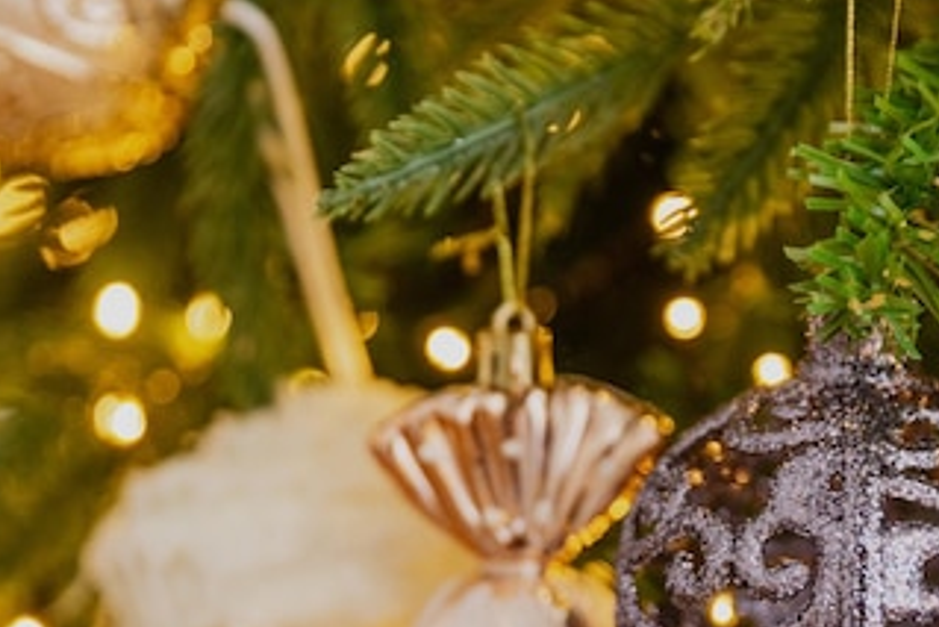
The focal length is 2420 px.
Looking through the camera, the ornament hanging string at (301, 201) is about 51.4 centimetres away.
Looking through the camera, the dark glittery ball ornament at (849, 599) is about 38.4 centimetres away.
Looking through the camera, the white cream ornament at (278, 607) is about 48.5 centimetres away.
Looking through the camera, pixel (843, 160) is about 36.6 centimetres away.
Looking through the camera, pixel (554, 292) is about 54.9 centimetres away.
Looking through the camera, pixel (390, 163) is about 39.8 centimetres away.
